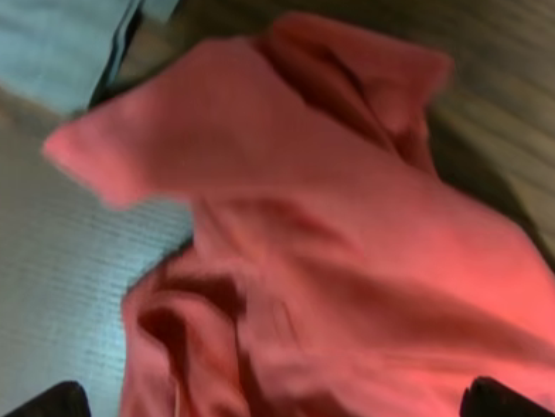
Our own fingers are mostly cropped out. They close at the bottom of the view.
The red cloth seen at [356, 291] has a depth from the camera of 17.4 cm.
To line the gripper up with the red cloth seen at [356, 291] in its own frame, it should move 3.1 cm to the right and 2.2 cm down.
